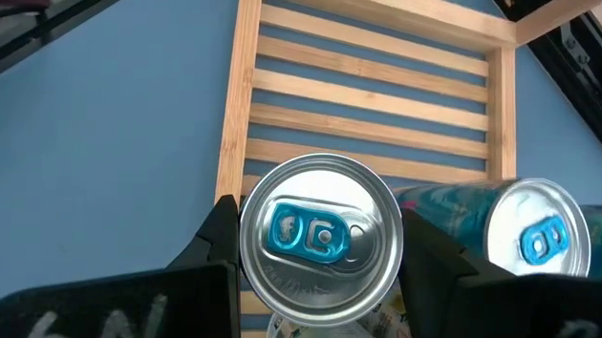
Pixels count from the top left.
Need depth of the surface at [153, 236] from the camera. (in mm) 202 millimetres or so.
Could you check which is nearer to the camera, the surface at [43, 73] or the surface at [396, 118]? Looks like the surface at [43, 73].
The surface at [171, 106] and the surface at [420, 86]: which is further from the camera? The surface at [420, 86].
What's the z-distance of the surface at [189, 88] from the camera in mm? Roughly 221 millimetres.
